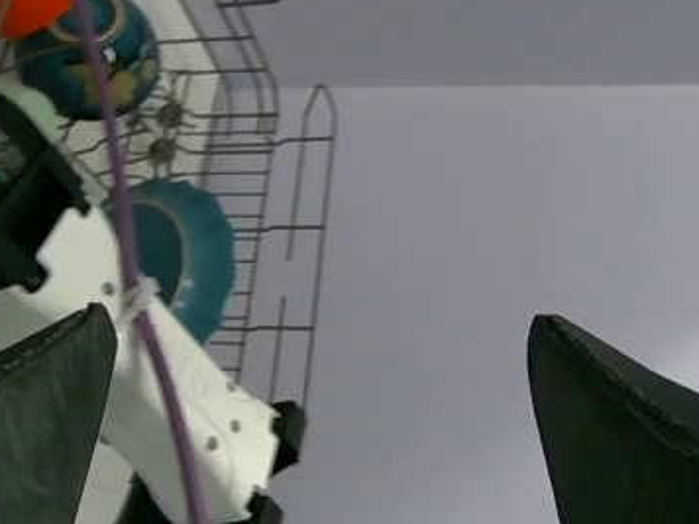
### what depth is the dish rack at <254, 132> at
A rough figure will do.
Roughly 113 centimetres from the viewpoint.

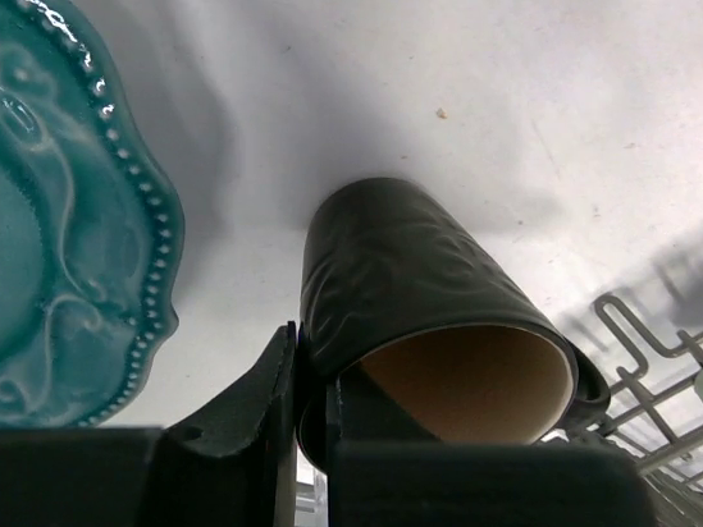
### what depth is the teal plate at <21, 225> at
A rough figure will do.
Roughly 13 centimetres from the viewpoint.

